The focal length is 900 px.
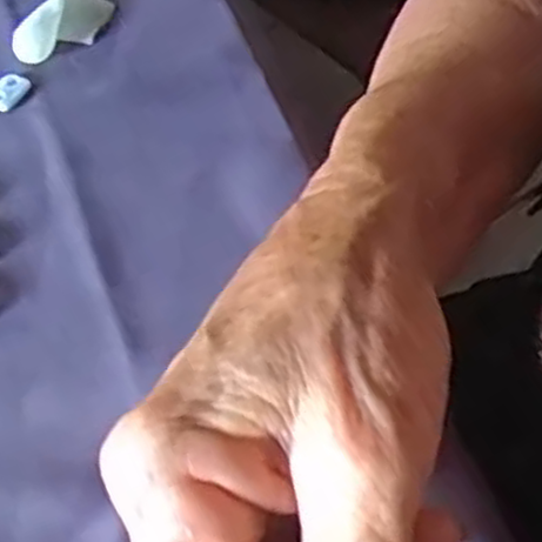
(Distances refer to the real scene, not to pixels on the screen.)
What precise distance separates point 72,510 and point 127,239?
0.313ft

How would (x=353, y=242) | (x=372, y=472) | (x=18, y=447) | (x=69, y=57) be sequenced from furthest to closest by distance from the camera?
(x=69, y=57) → (x=18, y=447) → (x=353, y=242) → (x=372, y=472)

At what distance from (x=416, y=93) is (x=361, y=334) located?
0.090m

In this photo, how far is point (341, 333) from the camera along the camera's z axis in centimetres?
17.9

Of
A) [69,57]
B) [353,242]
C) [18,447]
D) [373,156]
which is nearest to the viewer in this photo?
[353,242]

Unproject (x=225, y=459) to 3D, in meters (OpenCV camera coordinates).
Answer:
(-0.009, 0.036, 0.174)

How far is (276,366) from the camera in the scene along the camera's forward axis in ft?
0.581

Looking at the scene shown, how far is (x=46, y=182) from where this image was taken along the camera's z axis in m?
0.323

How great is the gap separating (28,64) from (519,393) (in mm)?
239

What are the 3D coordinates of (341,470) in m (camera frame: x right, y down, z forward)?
(0.013, 0.037, 0.170)

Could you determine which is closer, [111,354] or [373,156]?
[373,156]

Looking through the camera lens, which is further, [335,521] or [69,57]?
[69,57]

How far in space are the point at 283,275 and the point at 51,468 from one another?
0.380ft

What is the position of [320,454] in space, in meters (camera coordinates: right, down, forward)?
(0.009, 0.035, 0.173)

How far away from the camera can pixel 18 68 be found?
0.359m

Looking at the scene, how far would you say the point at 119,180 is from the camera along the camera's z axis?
0.324 meters

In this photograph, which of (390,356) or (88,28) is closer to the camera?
(390,356)

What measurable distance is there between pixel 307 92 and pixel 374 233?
0.424 m

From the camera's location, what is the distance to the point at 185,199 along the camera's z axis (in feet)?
1.054

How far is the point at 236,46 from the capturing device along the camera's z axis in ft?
1.193

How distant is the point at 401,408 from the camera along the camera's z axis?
0.569ft

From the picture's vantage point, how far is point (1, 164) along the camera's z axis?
33.1 cm
